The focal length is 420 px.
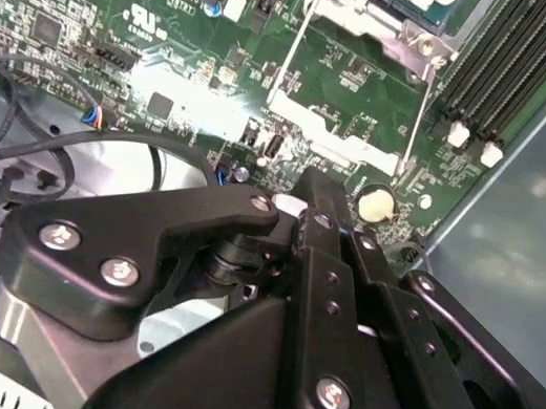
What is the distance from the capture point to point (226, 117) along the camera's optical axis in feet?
0.695

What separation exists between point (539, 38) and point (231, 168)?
0.518 ft

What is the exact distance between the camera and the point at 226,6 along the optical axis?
6.74 inches

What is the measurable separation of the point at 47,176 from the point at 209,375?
0.742 feet

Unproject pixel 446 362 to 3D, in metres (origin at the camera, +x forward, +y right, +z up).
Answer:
(0.085, 0.036, -0.033)

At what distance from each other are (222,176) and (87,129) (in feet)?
0.261

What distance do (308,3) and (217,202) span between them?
0.119 meters

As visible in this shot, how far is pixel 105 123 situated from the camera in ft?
0.668

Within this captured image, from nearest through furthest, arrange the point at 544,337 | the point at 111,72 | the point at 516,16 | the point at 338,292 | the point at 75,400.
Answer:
the point at 75,400 → the point at 338,292 → the point at 544,337 → the point at 516,16 → the point at 111,72

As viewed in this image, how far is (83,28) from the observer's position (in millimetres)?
194

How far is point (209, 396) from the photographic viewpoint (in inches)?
2.45

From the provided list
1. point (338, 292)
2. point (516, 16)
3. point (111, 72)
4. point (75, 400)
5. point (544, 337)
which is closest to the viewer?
point (75, 400)

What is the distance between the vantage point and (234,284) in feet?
0.377

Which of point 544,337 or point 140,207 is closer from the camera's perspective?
point 140,207

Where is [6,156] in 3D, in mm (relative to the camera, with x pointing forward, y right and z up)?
(205, -128, 23)

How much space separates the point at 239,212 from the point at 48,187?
19.1cm

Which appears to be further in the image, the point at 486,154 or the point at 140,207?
the point at 486,154

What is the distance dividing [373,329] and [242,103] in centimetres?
14.1

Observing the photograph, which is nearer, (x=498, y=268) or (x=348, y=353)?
(x=348, y=353)

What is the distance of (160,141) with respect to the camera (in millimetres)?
211

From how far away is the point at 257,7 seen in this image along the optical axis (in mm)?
172

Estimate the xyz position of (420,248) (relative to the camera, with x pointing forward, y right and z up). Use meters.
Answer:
(0.226, 0.082, -0.024)

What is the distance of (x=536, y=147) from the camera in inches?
7.61
